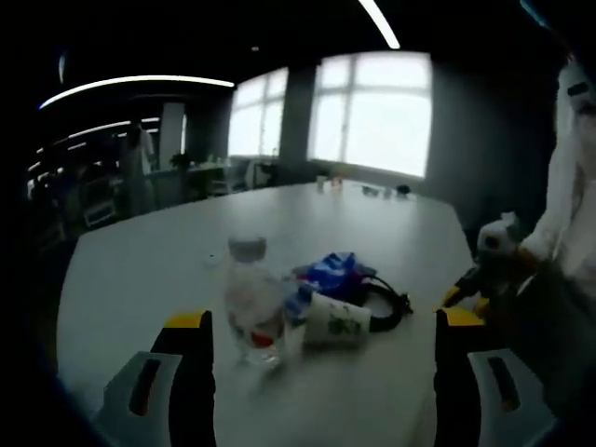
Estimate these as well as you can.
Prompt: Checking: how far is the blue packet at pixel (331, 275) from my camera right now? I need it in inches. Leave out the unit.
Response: 13.5

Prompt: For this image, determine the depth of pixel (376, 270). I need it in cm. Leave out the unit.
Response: 44.7

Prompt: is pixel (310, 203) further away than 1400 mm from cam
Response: No

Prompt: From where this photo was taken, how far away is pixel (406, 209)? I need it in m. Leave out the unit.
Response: 1.102

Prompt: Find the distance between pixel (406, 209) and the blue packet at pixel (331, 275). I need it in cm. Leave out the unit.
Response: 93.6

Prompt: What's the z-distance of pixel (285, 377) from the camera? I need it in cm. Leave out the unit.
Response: 18.9

